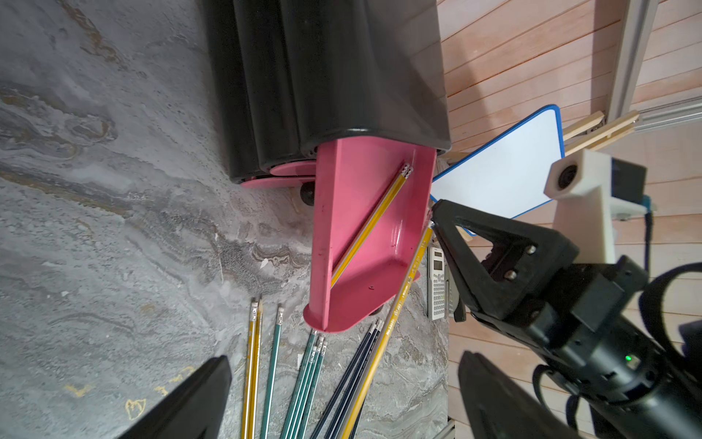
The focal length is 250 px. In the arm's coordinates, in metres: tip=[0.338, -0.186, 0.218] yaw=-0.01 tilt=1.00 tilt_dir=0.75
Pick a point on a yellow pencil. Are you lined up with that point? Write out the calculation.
Yellow pencil: pixel (406, 171)
Spot straight below the gripper: (182, 306)
Error right in the image ≈ 0.176 m
Error up in the image ≈ 0.135 m
Image right, in the arm's axes = (cos(yaw), sin(yaw)) = (cos(-0.01), sin(-0.01)) = (1.000, -0.010)
Image up, in the arm's axes = (-sin(yaw), cos(yaw)) = (0.010, 1.000)
Move = error right · image right + error up · image up = 0.176 · (1.000, -0.010) + 0.135 · (0.010, 1.000) = (0.177, 0.133) m
New position = tip + move = (0.338, -0.186) + (0.177, 0.133) = (0.515, -0.053) m
Distance to move = √(0.177² + 0.133²) = 0.221 m
Lined up (within 0.02 m)? 0.221 ≥ 0.02, so no
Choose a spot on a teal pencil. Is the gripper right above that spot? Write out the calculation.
Teal pencil: pixel (281, 310)
Spot straight below the gripper: (182, 306)
Error right in the image ≈ 0.104 m
Error up in the image ≈ -0.016 m
Image right, in the arm's axes = (cos(yaw), sin(yaw)) = (cos(-0.01), sin(-0.01)) = (1.000, -0.010)
Image up, in the arm's axes = (-sin(yaw), cos(yaw)) = (0.010, 1.000)
Move = error right · image right + error up · image up = 0.104 · (1.000, -0.010) + (-0.016) · (0.010, 1.000) = (0.104, -0.017) m
New position = tip + move = (0.338, -0.186) + (0.104, -0.017) = (0.442, -0.203) m
Distance to move = √(0.104² + (-0.017)²) = 0.105 m
Lined up (within 0.02 m)? 0.105 ≥ 0.02, so no
